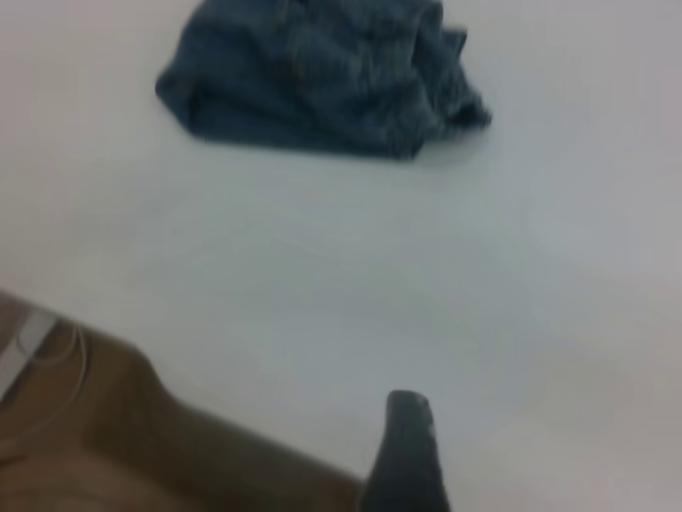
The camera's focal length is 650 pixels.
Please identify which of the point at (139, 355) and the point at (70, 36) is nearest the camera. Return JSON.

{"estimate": "point at (139, 355)"}

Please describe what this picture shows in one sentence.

The picture shows a crumpled blue denim item on a white surface, with a dark gripper finger at the bottom edge and a brown floor with a pale cable at the lower left.

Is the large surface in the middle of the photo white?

Yes, it is white.

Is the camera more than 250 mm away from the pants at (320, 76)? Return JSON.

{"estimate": true}

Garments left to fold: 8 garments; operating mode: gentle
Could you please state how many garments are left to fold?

There are 8 garments left to fold.

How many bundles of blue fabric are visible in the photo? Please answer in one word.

One

